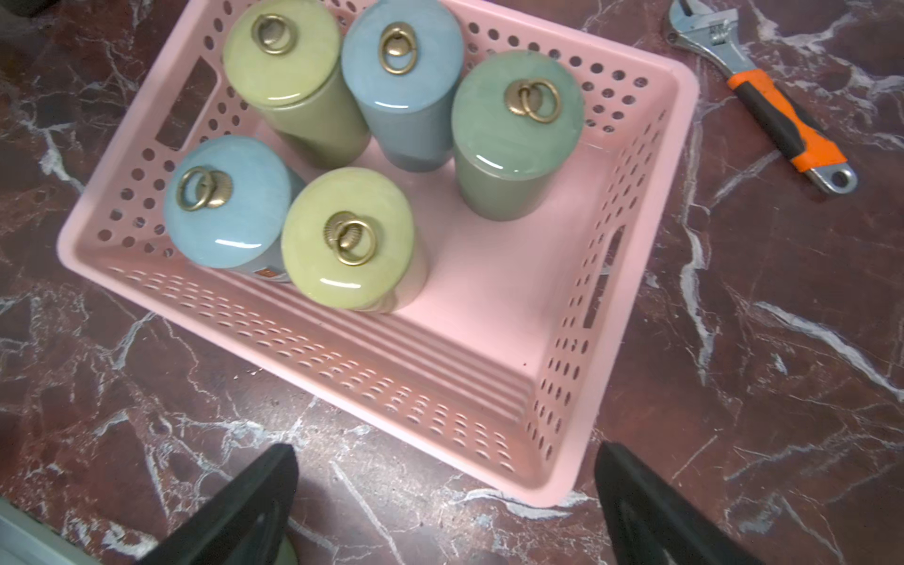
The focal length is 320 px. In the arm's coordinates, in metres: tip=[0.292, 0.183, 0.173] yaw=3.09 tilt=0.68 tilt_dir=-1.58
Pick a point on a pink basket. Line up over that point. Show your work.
Pink basket: pixel (478, 373)
Where the gripper would land: (452, 392)
Error right in the picture: about 0.020 m
Error up in the picture: about 0.013 m
Picture right, in the arm's axes = (cos(yaw), sin(yaw)) = (cos(3.09), sin(3.09)) = (-0.999, 0.052)
Picture up, in the arm's axes = (-sin(yaw), cos(yaw)) = (-0.052, -0.999)
Move = error right * picture right + error up * picture up = 0.020 * (-0.999, 0.052) + 0.013 * (-0.052, -0.999) = (-0.021, -0.012) m
Target = tip + move = (0.292, 0.183) + (-0.021, -0.012) = (0.271, 0.171) m
Length of the move = sqrt((-0.021)^2 + (-0.012)^2) = 0.024 m
Lined up before the move (within 0.02 m)? 0.024 >= 0.02, so no
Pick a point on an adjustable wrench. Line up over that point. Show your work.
Adjustable wrench: pixel (701, 30)
Where the gripper would land: (452, 392)
Error right in the picture: about 0.215 m
Error up in the picture: about 0.284 m
Picture right, in the arm's axes = (cos(yaw), sin(yaw)) = (cos(3.09), sin(3.09)) = (-0.999, 0.052)
Picture up, in the arm's axes = (-sin(yaw), cos(yaw)) = (-0.052, -0.999)
Move = error right * picture right + error up * picture up = 0.215 * (-0.999, 0.052) + 0.284 * (-0.052, -0.999) = (-0.230, -0.273) m
Target = tip + move = (0.292, 0.183) + (-0.230, -0.273) = (0.062, -0.090) m
Length of the move = sqrt((-0.230)^2 + (-0.273)^2) = 0.357 m
Lined up before the move (within 0.02 m)? 0.357 >= 0.02, so no
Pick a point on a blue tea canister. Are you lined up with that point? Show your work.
Blue tea canister: pixel (403, 48)
Where the gripper would land: (452, 392)
Error right in the picture: about -0.030 m
Error up in the picture: about 0.196 m
Picture right, in the arm's axes = (cos(yaw), sin(yaw)) = (cos(3.09), sin(3.09)) = (-0.999, 0.052)
Picture up, in the arm's axes = (-sin(yaw), cos(yaw)) = (-0.052, -0.999)
Move = error right * picture right + error up * picture up = -0.030 * (-0.999, 0.052) + 0.196 * (-0.052, -0.999) = (0.020, -0.197) m
Target = tip + move = (0.292, 0.183) + (0.020, -0.197) = (0.312, -0.014) m
Length of the move = sqrt(0.020^2 + (-0.197)^2) = 0.198 m
Lined up (within 0.02 m)? 0.198 >= 0.02, so no
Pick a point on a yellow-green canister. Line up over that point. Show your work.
Yellow-green canister: pixel (284, 42)
Where the gripper would land: (452, 392)
Error right in the picture: about -0.106 m
Error up in the picture: about 0.204 m
Picture right, in the arm's axes = (cos(yaw), sin(yaw)) = (cos(3.09), sin(3.09)) = (-0.999, 0.052)
Picture up, in the arm's axes = (-sin(yaw), cos(yaw)) = (-0.052, -0.999)
Move = error right * picture right + error up * picture up = -0.106 * (-0.999, 0.052) + 0.204 * (-0.052, -0.999) = (0.095, -0.209) m
Target = tip + move = (0.292, 0.183) + (0.095, -0.209) = (0.387, -0.026) m
Length of the move = sqrt(0.095^2 + (-0.209)^2) = 0.230 m
Lined up before the move (within 0.02 m)? 0.230 >= 0.02, so no
